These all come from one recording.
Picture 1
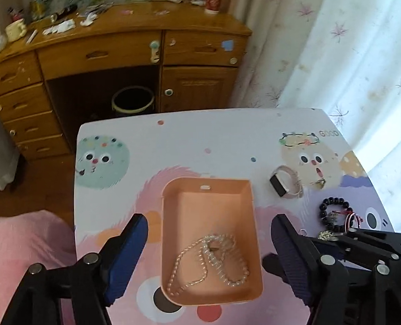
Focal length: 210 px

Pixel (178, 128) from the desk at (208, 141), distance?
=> 6.6 cm
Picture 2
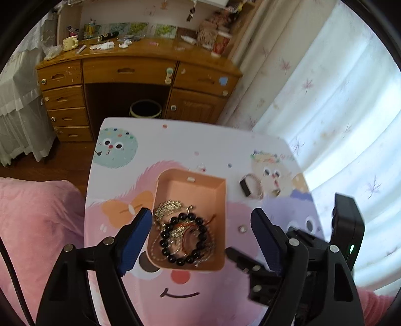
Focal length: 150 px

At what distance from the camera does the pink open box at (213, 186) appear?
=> 32.5 cm
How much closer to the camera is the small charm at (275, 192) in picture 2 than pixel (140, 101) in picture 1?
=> 69.2 cm
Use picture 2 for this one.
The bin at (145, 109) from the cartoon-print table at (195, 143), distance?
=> 83.5 cm
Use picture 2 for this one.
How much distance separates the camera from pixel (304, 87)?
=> 41.3 cm
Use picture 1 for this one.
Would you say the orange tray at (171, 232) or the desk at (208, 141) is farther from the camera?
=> the desk
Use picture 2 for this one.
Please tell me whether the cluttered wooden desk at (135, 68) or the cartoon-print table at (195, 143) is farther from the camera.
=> the cluttered wooden desk
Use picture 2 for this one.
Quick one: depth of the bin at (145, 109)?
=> 103.2 cm
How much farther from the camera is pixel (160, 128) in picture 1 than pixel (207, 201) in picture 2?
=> 9.1 cm
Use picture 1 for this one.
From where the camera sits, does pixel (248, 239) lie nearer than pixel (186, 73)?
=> yes
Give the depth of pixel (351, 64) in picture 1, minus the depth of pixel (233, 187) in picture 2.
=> 6.2 cm
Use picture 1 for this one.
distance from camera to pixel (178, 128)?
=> 41.5 cm
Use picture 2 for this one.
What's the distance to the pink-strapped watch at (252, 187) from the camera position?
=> 38.0 cm
